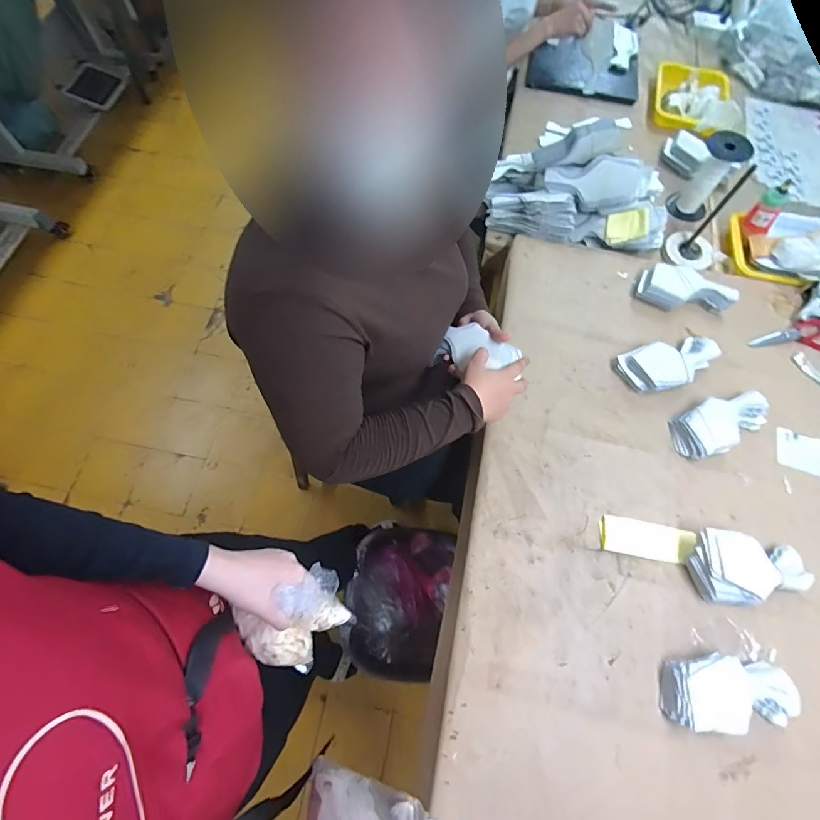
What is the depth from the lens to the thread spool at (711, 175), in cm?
99.8
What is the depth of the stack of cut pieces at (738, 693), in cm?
62.9
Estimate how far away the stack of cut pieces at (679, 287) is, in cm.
89.9
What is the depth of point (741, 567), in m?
0.657
